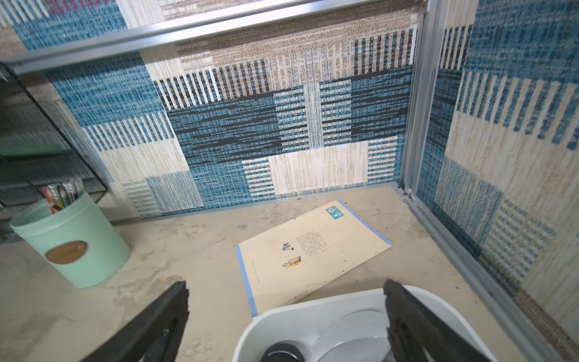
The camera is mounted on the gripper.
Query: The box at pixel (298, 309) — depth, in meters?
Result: 0.255 m
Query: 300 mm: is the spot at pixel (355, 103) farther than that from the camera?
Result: yes
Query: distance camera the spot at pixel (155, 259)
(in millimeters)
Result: 447 mm
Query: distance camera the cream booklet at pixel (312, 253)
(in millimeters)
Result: 387 mm
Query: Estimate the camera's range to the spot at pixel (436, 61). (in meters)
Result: 0.397 m
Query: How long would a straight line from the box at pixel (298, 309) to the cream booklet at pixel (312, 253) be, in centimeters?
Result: 13.9 cm
